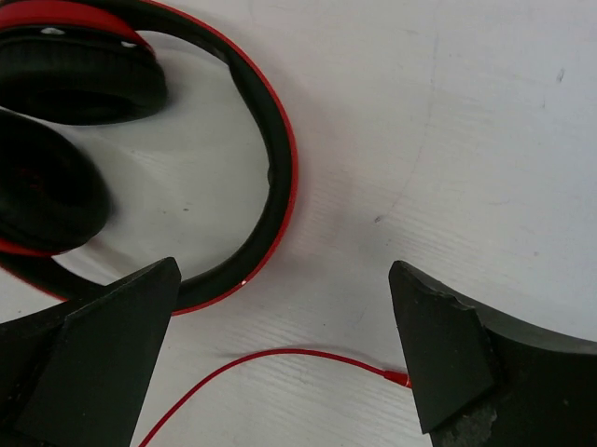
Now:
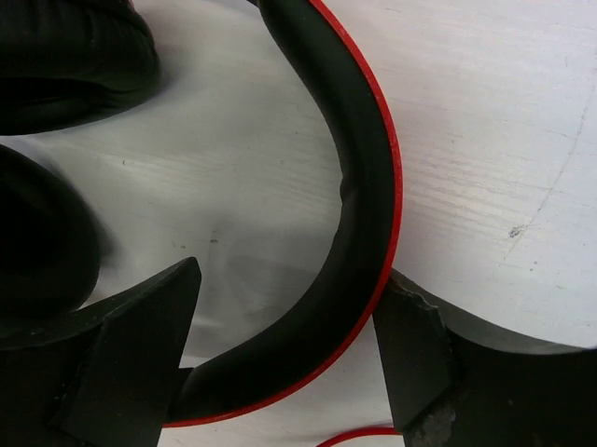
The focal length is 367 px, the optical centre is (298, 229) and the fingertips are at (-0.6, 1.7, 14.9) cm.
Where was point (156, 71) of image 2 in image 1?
[165, 95]
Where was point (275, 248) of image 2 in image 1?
[225, 217]
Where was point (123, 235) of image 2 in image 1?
[126, 201]
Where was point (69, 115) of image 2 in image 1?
[106, 116]
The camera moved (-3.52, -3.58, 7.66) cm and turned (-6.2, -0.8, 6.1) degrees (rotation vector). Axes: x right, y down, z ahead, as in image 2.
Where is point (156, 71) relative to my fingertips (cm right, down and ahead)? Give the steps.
In image 1: (165, 95)
Lens distortion: small
Corrected for the turn = (165, 95) rotated by (6.2, 0.8, -6.1) degrees = (149, 64)
Parallax in x = 149 - 156 = -7 px, too small to triangulate
Estimated depth ≈ 13.7 cm
Right of the camera = (x - centre x) × depth / focal length = (156 - 298) × 13.7 / 367 = -5.3 cm
Down from the camera = (y - centre y) × depth / focal length = (71 - 229) × 13.7 / 367 = -5.9 cm
Offset = (right, down, depth) - fingertips = (-5.3, -5.9, 13.7) - (-0.6, 1.7, 14.9) = (-4.7, -7.6, -1.2) cm
Between the fingers? no
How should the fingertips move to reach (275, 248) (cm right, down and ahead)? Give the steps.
In image 1: (225, 217)
Lens distortion: small
Corrected for the turn = (225, 217) rotated by (6.2, 0.8, -6.1) degrees = (227, 185)
Parallax in y = 185 - 248 = -63 px
Pixels from centre = 185 - 229 = -44 px
Depth = (focal length × move down - pixels from centre × move ahead) / parallax = (367 × (-3.58) - (-44) × 7.66) / (-63) = (-1313.86 - (-337.04)) / (-63) = -976.82 / (-63) = 15.5 cm
Right of the camera = (x - centre x) × depth / focal length = (275 - 298) × 15.5 / 367 = -1.0 cm
Down from the camera = (y - centre y) × depth / focal length = (248 - 229) × 15.5 / 367 = 0.8 cm
Offset = (right, down, depth) - fingertips = (-1.0, 0.8, 15.5) - (-0.6, 1.7, 14.9) = (-0.4, -0.9, 0.6) cm
Between the fingers? maybe
